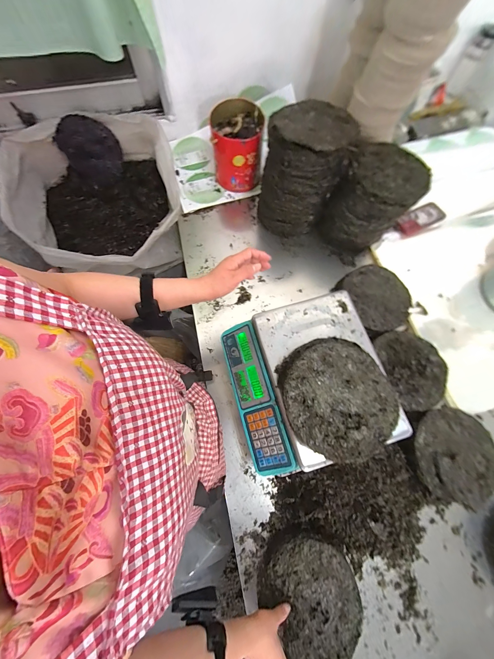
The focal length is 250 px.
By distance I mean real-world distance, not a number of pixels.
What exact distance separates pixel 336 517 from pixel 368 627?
0.713ft

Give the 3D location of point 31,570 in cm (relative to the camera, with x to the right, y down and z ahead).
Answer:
(-11.1, 12.5, 12.9)

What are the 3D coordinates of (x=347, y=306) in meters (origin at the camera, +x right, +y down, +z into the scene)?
(0.225, -0.051, 0.559)

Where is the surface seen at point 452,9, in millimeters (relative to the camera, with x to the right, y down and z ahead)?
(384, -599, 468)

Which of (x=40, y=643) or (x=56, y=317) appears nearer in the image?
(x=40, y=643)

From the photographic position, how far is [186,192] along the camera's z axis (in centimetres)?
83.5

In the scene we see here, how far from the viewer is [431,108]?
0.871 meters

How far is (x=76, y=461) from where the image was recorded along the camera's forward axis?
0.538 feet

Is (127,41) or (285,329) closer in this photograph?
(285,329)

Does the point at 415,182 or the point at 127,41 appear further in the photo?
the point at 127,41

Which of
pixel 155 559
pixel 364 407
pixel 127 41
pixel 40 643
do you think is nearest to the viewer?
pixel 40 643

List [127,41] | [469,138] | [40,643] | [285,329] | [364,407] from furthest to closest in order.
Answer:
[469,138]
[127,41]
[285,329]
[364,407]
[40,643]

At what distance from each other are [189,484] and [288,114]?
2.444ft

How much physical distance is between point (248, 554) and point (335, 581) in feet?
0.599

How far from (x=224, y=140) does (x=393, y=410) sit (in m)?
0.769

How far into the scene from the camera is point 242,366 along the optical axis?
575mm

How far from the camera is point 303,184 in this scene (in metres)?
0.624

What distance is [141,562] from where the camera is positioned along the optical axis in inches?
7.19

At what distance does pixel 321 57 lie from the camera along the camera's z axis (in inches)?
29.29

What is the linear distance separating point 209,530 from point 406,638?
2.340ft

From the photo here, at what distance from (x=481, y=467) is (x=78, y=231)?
4.470ft

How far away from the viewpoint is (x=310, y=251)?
79.2 cm

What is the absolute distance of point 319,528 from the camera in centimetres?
54.5
